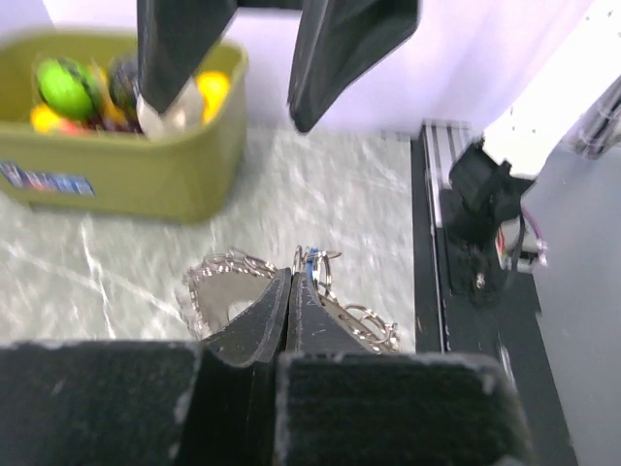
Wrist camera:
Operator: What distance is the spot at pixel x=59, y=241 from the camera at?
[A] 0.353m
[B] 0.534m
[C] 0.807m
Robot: [B] 0.534m
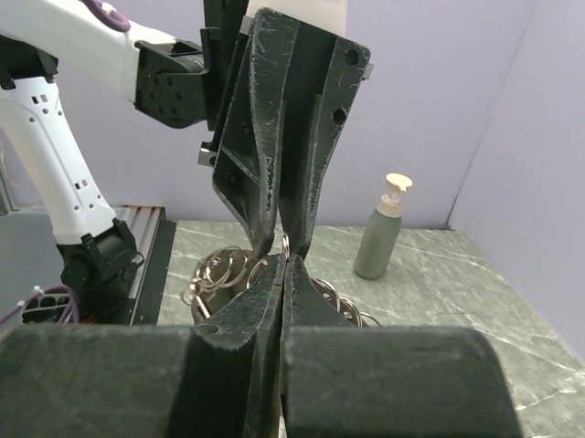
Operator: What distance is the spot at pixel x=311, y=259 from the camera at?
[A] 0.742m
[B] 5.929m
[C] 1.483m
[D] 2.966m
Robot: [A] 0.742m
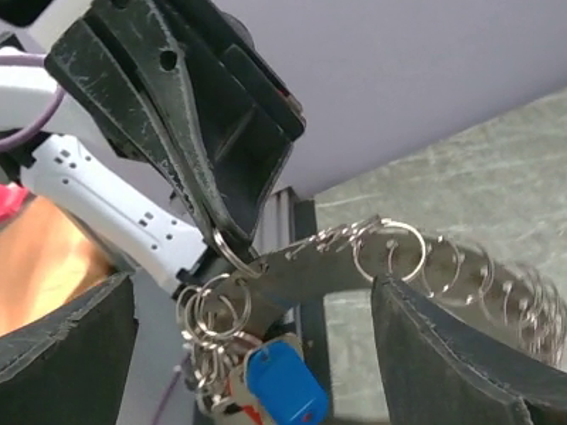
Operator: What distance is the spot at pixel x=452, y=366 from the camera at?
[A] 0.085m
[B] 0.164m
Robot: [A] 0.085m
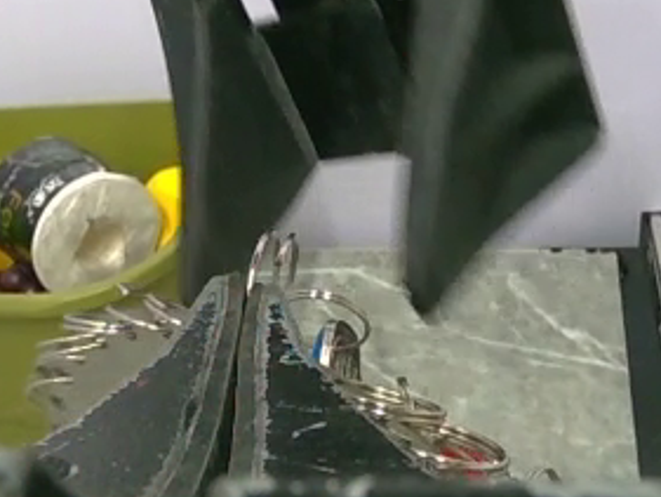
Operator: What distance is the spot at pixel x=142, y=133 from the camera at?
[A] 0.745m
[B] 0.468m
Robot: [A] 0.745m
